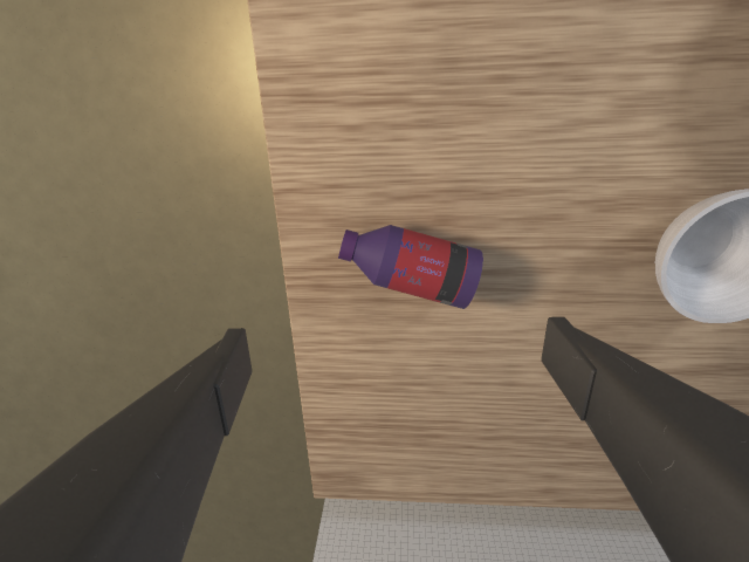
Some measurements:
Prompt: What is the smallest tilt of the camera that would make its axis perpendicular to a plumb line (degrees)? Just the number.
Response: 64

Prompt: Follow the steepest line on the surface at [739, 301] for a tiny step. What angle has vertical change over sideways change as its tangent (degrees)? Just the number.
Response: 71

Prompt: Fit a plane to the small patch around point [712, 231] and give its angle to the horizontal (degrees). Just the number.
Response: 0

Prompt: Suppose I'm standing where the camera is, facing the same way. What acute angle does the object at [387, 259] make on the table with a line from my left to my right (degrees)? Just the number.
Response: 15

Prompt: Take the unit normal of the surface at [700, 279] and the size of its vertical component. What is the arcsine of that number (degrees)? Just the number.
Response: 40

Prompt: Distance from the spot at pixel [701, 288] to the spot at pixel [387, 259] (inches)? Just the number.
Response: 12.4

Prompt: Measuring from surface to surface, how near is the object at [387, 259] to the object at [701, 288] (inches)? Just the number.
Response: 6.1

